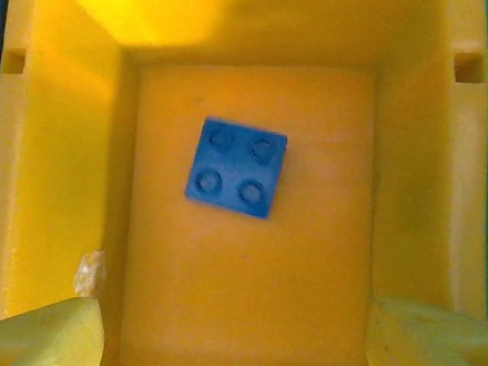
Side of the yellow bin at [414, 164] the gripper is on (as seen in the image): left
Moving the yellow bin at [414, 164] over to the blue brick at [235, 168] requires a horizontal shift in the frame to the left.
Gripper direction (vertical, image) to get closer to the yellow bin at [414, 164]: up.
